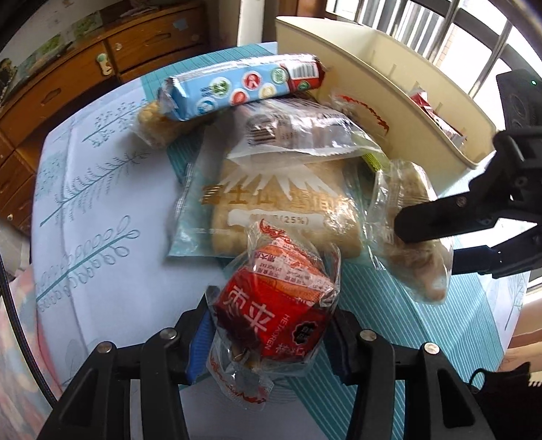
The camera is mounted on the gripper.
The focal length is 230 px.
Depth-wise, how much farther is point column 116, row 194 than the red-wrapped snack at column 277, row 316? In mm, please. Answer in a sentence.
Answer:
Subtracting the depth of the red-wrapped snack at column 277, row 316 from that of point column 116, row 194 gives 101 millimetres.
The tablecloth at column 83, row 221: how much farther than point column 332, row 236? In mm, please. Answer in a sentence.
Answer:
Relative to the camera, the tablecloth at column 83, row 221 is deeper than point column 332, row 236 by 22 millimetres.
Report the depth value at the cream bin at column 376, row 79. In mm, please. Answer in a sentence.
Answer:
The distance between the lens and the cream bin at column 376, row 79 is 155 millimetres.
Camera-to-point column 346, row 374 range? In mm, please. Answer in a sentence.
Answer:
From the viewpoint of this photo, point column 346, row 374 is 61 millimetres away.
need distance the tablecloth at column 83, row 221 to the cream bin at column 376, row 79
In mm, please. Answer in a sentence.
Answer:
The Euclidean distance from the tablecloth at column 83, row 221 to the cream bin at column 376, row 79 measures 300 millimetres.
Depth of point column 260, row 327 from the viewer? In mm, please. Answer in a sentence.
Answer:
The camera sees point column 260, row 327 at a depth of 76 millimetres.
